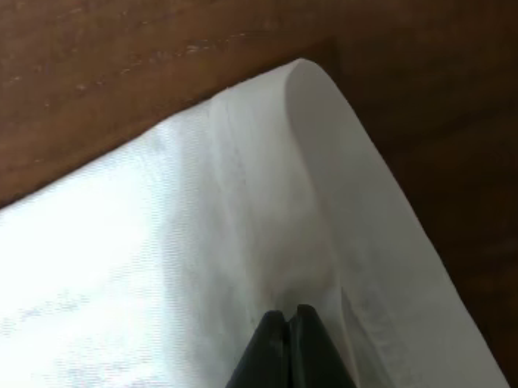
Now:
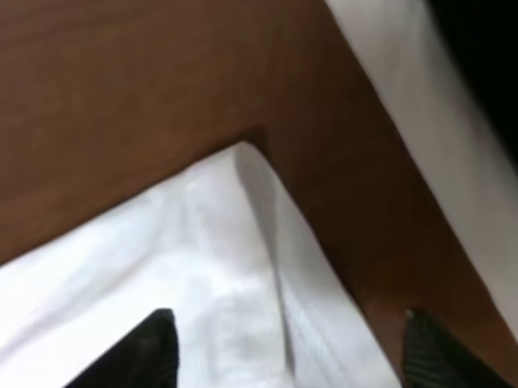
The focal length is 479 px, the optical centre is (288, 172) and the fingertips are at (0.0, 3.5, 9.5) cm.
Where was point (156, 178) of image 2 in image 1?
[173, 110]
